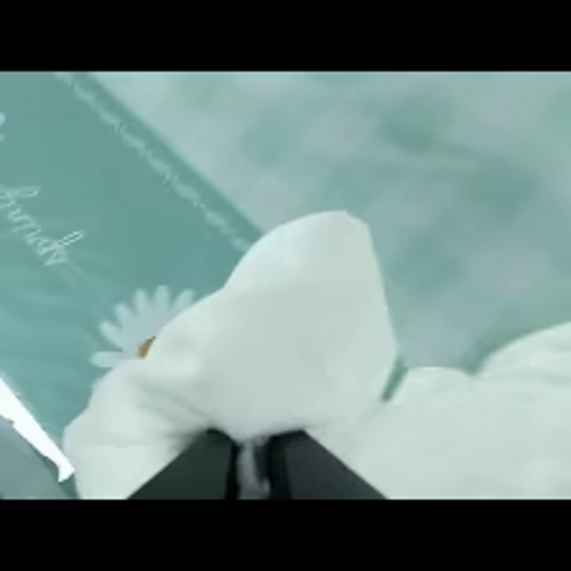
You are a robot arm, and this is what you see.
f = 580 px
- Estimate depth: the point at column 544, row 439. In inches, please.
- 14.3 inches
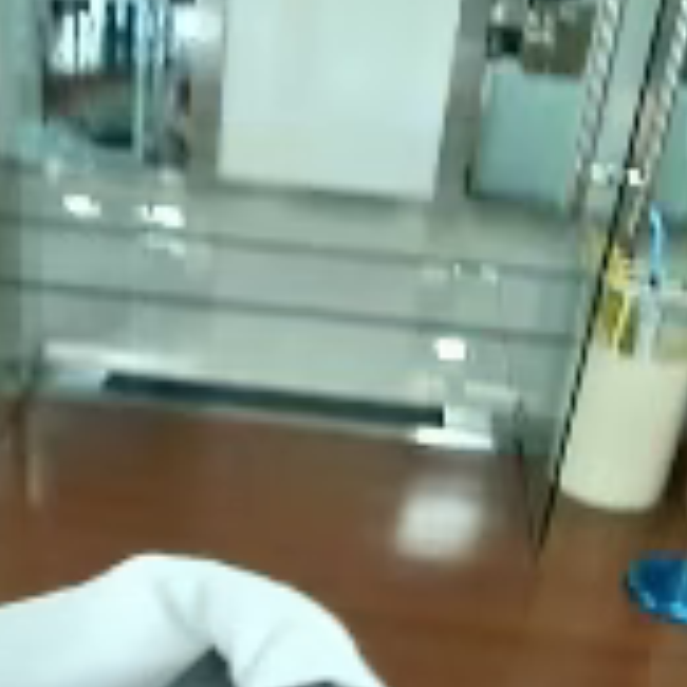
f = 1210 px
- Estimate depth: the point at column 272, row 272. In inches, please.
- 99.1 inches
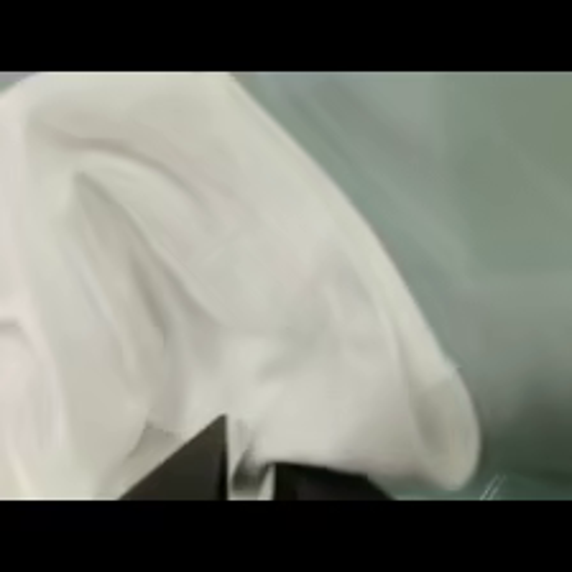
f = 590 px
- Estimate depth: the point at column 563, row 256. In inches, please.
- 4.2 inches
